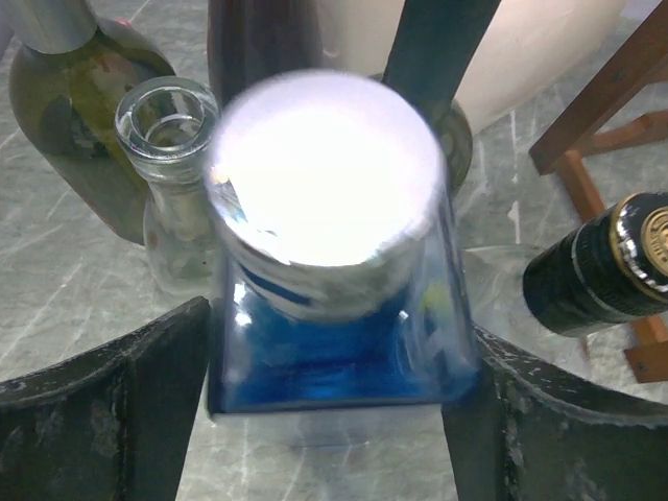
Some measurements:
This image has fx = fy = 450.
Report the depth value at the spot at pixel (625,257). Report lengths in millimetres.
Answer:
Around 102 mm
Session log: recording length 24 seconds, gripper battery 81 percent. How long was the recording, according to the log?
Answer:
The log gives a recording length of 24 seconds.
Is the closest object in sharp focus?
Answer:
No, the closest object looks blurry and its top is overexposed.
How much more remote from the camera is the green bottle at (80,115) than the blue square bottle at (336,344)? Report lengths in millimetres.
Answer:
Around 71 mm
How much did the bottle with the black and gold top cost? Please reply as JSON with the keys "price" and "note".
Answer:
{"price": null, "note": "The photo doesn't show what the bottle cost, so I can't tell."}
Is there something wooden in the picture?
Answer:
Yes, on the right side.
